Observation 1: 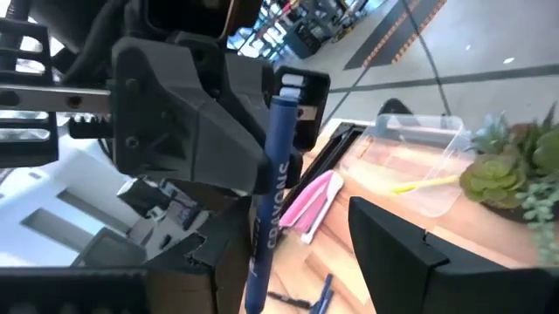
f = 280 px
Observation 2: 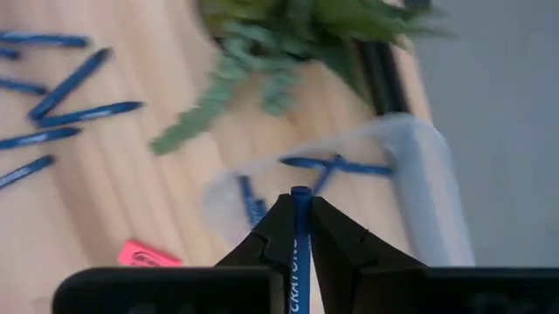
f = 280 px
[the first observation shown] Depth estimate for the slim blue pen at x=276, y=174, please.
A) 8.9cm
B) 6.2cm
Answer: A)
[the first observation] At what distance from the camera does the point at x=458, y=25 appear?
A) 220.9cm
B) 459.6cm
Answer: A)
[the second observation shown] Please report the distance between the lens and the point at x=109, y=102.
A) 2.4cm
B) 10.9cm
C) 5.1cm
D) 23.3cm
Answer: D)
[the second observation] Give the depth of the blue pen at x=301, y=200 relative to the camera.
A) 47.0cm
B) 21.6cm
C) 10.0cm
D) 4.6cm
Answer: C)
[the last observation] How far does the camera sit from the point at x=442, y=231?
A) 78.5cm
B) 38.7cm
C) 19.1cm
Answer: C)
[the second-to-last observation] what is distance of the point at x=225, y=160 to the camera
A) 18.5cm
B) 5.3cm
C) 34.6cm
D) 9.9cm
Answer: D)
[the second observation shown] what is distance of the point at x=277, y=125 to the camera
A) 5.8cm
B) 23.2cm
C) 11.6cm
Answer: B)
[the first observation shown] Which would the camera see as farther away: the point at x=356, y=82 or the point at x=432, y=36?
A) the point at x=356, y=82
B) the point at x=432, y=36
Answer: A)
